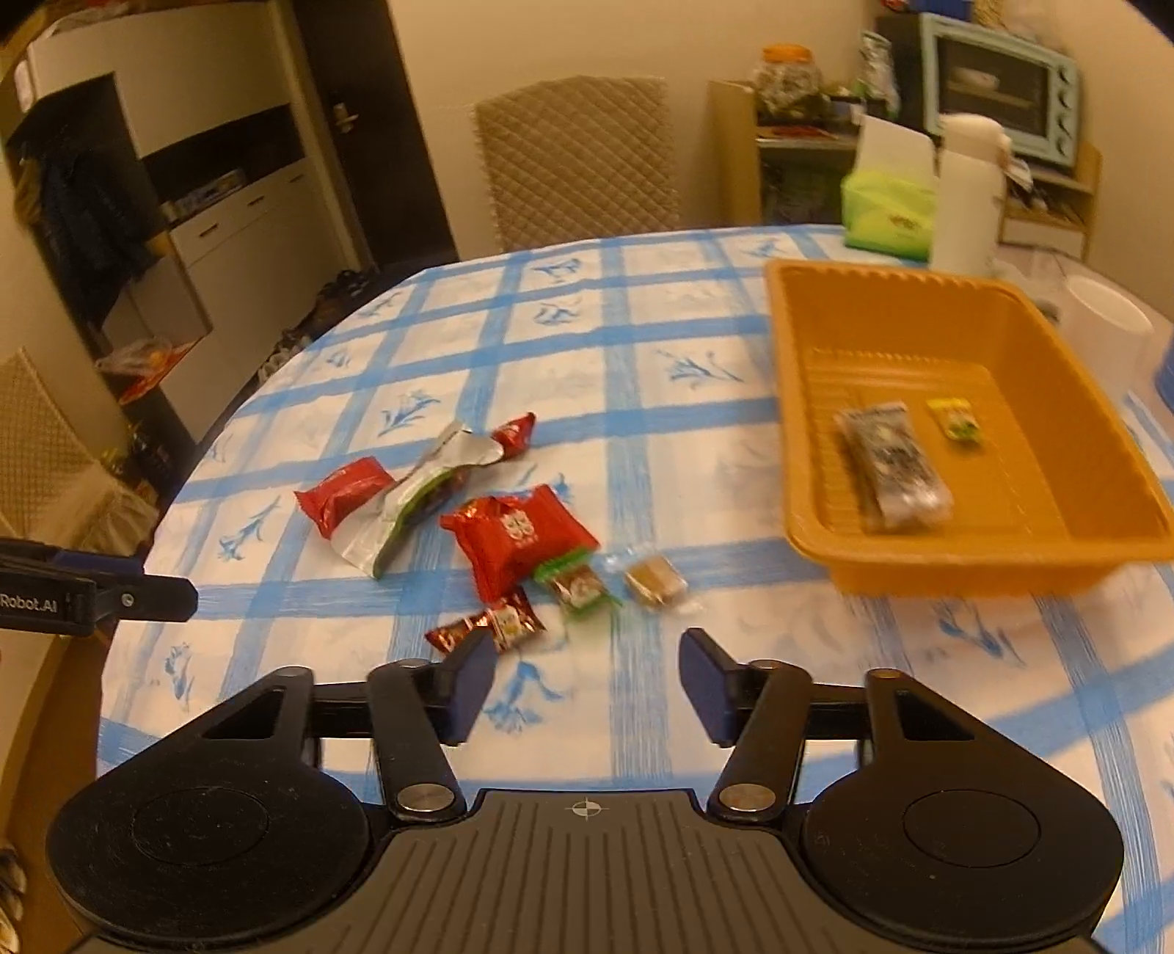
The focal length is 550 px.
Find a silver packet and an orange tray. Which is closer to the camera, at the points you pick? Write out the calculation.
Silver packet: at (368, 538), depth ≈ 30.4 cm
Orange tray: at (1057, 501), depth ≈ 23.9 cm
Compare the depths: 23.9 < 30.4
Closer to the camera: orange tray
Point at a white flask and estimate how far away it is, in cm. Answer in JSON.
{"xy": [976, 147], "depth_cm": 31.1}
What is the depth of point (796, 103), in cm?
86.7
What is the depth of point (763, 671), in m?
0.091
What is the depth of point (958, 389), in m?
0.326
